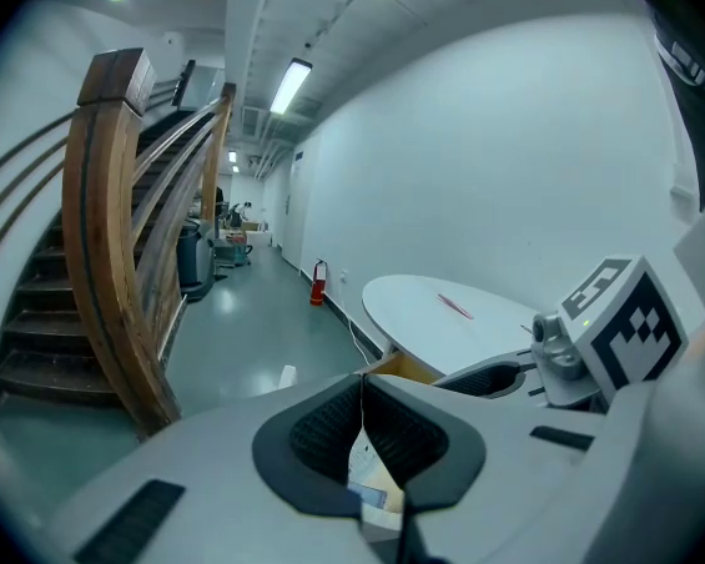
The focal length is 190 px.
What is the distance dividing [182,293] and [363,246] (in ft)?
5.491

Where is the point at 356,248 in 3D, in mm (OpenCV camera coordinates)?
(30, -273, 1539)

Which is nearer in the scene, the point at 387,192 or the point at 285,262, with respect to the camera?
the point at 387,192

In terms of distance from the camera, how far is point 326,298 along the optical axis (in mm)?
2027

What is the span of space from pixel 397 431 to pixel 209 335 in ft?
5.341

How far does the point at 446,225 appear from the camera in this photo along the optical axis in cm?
85.4

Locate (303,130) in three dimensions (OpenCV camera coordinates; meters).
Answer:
(-0.897, -2.738, 2.836)

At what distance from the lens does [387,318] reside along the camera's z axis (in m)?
0.317

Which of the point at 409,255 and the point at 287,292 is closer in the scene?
the point at 409,255

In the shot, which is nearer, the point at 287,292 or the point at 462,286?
the point at 462,286

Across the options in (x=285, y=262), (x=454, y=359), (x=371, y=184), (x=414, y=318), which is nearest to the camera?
(x=454, y=359)

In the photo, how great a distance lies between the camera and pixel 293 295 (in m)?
2.169

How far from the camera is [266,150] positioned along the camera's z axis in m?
3.599

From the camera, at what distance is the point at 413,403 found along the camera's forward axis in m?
0.068

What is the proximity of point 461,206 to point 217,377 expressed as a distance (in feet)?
5.232

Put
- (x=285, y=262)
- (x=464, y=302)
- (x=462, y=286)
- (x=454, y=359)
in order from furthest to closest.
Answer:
1. (x=285, y=262)
2. (x=462, y=286)
3. (x=464, y=302)
4. (x=454, y=359)

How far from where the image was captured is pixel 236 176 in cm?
392.6

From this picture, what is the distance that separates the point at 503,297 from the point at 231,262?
3.125 metres

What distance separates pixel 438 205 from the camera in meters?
0.882

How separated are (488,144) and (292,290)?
2.264m

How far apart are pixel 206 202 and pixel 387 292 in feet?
8.289

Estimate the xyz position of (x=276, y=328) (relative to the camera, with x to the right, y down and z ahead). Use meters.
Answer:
(-0.634, 0.390, 1.502)

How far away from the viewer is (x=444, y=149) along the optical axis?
0.811 metres
